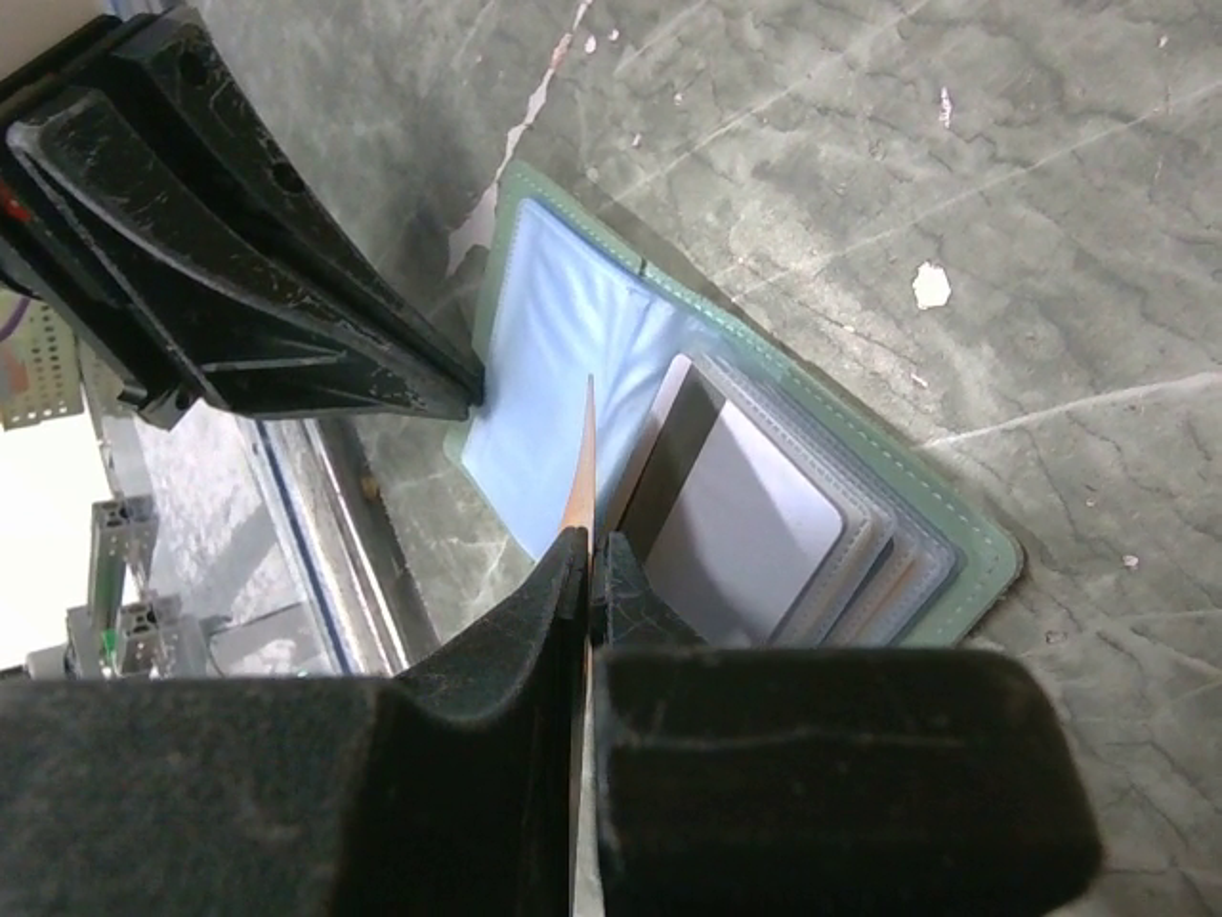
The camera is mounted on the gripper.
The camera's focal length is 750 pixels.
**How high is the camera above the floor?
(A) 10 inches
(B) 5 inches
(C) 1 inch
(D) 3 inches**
B

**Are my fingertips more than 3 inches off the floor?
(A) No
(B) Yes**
A

